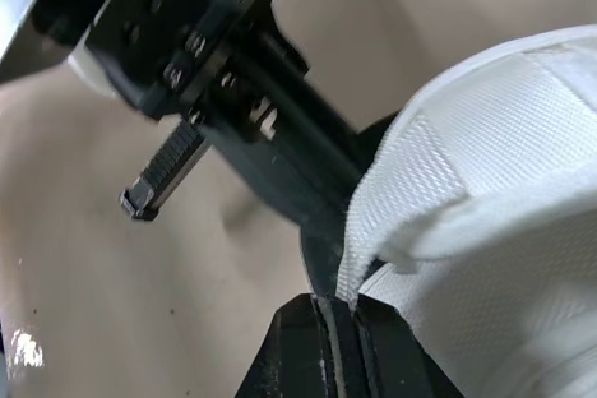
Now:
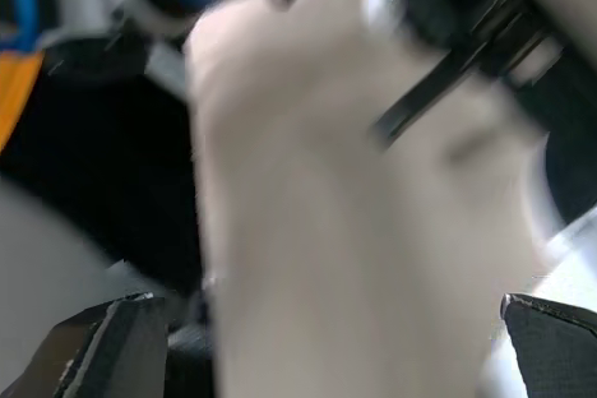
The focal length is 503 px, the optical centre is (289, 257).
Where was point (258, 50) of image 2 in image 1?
[39, 102]
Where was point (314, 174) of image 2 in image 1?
[101, 247]
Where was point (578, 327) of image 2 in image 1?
on the gripper
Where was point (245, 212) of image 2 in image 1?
[39, 296]
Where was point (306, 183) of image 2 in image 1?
[94, 258]
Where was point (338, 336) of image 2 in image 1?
out of view
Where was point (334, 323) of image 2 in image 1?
out of view
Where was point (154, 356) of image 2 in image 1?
on the gripper
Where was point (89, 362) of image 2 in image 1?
on the gripper
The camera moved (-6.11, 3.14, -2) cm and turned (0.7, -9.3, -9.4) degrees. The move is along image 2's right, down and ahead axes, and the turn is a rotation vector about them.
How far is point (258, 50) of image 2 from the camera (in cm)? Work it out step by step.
Same point in image 1: (39, 102)
Lens distortion: small
With the camera's turn undone = (39, 102) rotated by (-0.7, 9.3, 9.4) degrees = (160, 88)
Disparity in x = 160 − 258 = -98 px
Pixels from centre = 160 − 289 = -129 px
Depth = (focal length × move right − pixels from centre × move ahead) / disparity = (503 × (-6.11) − (-129) × (-2)) / (-98) = (-3073.33 − 258) / (-98) = -3331.33 / (-98) = 34.0 cm
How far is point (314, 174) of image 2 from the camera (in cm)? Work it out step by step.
Same point in image 1: (101, 247)
Lens distortion: small
With the camera's turn undone = (101, 247) rotated by (-0.7, 9.3, 9.4) degrees = (193, 231)
Disparity in x = 193 − 314 = -121 px
Pixels from centre = 193 − 289 = -96 px
Depth = (focal length × move right − pixels from centre × move ahead) / disparity = (503 × (-6.11) − (-96) × (-2)) / (-121) = (-3073.33 − 192) / (-121) = -3265.33 / (-121) = 27.0 cm
